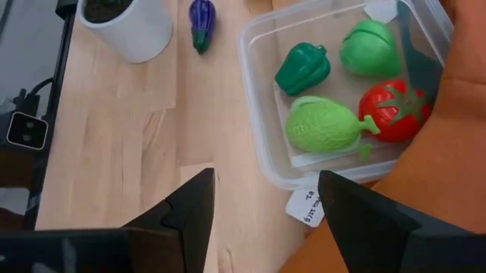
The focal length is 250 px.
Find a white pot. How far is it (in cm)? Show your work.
Pixel: (135, 33)
Endpoints: (92, 31), (171, 31)
Apparent span = 171 - 92 = 79 px
True span ≈ 10.0 cm
Depth = focal length · true span / apparent span = 250 · 10.0 / 79 = 31.6 cm
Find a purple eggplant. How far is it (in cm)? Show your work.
Pixel: (196, 12)
Endpoints: (191, 26), (213, 26)
Apparent span = 213 - 191 = 22 px
True span ≈ 2.8 cm
Depth = focal length · true span / apparent span = 250 · 2.8 / 22 = 31.8 cm
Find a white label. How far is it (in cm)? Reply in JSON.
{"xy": [304, 209], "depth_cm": 22.7}
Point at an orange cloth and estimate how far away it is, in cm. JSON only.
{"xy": [434, 182], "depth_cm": 15.5}
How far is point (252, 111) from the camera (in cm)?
21.0
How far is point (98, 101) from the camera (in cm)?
35.2
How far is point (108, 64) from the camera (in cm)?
37.1
